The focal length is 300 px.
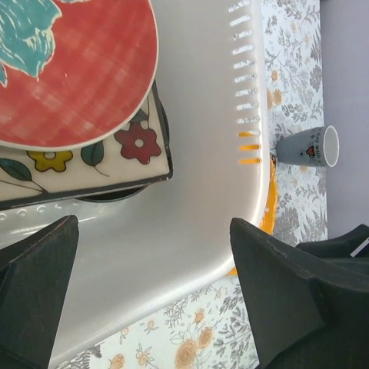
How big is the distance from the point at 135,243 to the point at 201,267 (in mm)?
77

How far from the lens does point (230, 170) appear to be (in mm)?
274

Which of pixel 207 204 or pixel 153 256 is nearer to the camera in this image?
pixel 153 256

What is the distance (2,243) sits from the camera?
24.9 centimetres

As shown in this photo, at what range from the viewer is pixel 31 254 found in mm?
91

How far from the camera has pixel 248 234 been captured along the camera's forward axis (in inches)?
4.90

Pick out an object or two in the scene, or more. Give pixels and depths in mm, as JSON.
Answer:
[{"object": "cream square floral plate", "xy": [32, 164], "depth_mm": 213}]

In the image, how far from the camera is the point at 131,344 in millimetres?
349

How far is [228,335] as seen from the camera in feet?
1.584

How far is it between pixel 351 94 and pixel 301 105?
0.540ft

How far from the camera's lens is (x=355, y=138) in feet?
2.383

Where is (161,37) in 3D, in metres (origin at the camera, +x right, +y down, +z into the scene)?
(-0.023, -0.145, 0.297)

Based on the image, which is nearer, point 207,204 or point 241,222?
point 241,222

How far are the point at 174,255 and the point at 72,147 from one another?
117 millimetres

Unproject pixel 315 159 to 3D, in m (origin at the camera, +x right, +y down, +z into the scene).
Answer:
(0.216, -0.041, 0.519)

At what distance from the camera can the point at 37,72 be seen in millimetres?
224

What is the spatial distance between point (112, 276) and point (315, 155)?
416 mm

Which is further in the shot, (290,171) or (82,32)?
(290,171)
